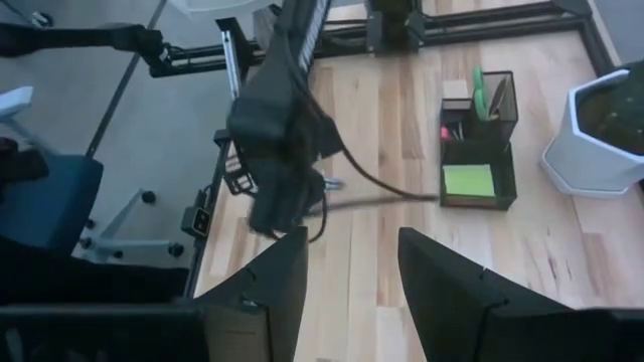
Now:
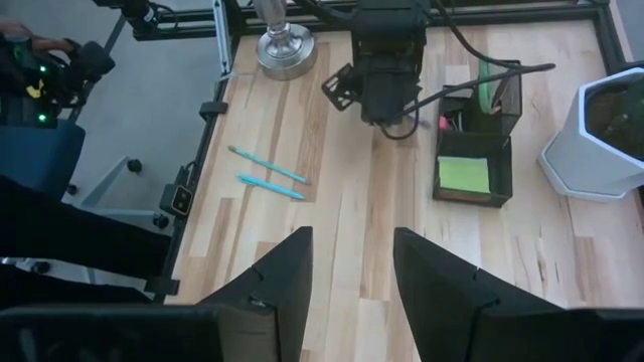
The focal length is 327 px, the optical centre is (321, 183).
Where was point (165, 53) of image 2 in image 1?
[175, 89]
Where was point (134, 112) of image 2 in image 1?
[147, 146]
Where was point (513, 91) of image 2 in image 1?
[509, 99]
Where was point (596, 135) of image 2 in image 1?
[589, 133]
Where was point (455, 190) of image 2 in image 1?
[461, 195]
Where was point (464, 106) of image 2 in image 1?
[463, 116]
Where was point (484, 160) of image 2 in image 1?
[487, 166]
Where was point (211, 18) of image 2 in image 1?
[221, 52]
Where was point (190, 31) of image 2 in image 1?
[202, 66]
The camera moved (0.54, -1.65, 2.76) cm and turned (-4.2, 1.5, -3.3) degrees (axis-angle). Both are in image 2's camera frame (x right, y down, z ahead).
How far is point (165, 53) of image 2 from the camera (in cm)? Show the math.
In image 1: (175, 89)
Lens distortion: small
Corrected for the turn = (175, 89) rotated by (4.2, -1.5, 3.3) degrees = (167, 52)
Parallax in x = 167 - 165 = 2 px, too small to triangulate
Depth ≈ 206.0 cm
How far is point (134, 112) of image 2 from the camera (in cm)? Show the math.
In image 1: (147, 146)
Lens distortion: small
Corrected for the turn = (147, 146) rotated by (4.2, -1.5, 3.3) degrees = (137, 110)
Parallax in x = 137 - 134 = 3 px, too small to triangulate
Depth ≈ 189.9 cm
